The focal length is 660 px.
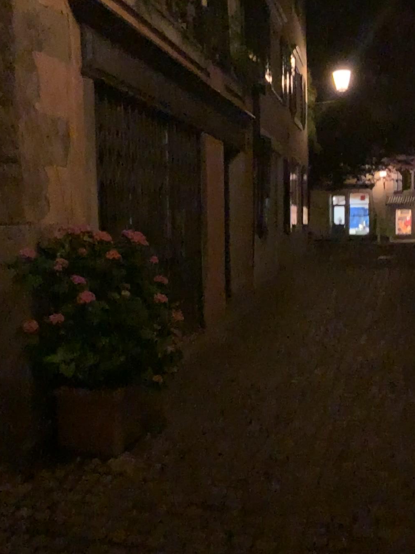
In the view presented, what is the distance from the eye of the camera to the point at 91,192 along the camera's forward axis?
4.45 meters

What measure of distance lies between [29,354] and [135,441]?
84 centimetres

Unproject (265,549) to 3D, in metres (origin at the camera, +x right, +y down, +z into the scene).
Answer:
(0.25, 1.16, 2.85)

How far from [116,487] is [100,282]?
1143 mm

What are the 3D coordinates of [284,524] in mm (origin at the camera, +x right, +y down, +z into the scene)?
(350, 1128, 3045)

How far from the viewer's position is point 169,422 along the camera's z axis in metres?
4.37

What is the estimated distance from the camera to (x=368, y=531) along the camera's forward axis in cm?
293

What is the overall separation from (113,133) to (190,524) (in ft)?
9.29

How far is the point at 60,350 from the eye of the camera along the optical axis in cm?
364

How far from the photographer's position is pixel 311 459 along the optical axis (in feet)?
12.2

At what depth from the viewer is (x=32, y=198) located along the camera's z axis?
3.82 m

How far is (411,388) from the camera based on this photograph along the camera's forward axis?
4.84m

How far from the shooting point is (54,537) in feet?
9.88

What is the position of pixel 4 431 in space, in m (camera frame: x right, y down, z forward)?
(-1.14, 0.87, 3.83)

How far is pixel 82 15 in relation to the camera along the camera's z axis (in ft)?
13.8
